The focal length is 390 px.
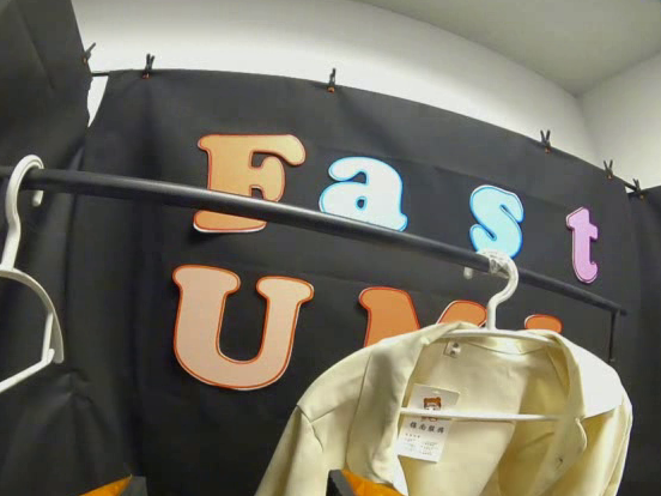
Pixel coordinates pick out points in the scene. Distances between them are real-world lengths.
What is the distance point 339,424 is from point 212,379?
587 millimetres

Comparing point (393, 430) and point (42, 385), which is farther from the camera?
point (42, 385)

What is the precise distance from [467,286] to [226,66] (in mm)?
1068

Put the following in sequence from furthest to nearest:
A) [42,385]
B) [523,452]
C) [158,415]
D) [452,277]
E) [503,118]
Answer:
[503,118] → [452,277] → [158,415] → [42,385] → [523,452]

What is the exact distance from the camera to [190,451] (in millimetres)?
821

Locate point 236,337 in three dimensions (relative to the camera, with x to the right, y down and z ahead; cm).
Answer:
(-22.6, 24.6, 88.6)

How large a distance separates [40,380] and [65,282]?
0.292 m

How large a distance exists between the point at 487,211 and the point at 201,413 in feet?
3.438

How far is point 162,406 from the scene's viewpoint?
0.840m

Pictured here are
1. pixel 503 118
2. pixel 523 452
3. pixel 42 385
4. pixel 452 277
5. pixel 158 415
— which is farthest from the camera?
pixel 503 118

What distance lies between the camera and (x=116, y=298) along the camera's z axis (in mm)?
878

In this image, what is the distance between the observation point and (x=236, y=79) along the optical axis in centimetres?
110.3

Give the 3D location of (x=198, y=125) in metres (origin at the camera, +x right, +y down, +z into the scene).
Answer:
(-0.362, -0.422, 1.026)

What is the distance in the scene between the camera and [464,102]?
131.1cm

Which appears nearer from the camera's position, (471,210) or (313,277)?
(313,277)

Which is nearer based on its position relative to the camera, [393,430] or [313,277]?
[393,430]

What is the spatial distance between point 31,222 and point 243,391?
2.286 ft

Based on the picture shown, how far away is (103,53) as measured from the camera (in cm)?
100.7

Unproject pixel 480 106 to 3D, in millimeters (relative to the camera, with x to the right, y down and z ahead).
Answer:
(615, -639, 1334)

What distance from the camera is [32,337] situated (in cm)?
64.9

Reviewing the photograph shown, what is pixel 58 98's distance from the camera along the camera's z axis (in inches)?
27.97

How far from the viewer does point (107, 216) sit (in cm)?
89.7

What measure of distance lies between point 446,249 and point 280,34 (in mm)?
1260
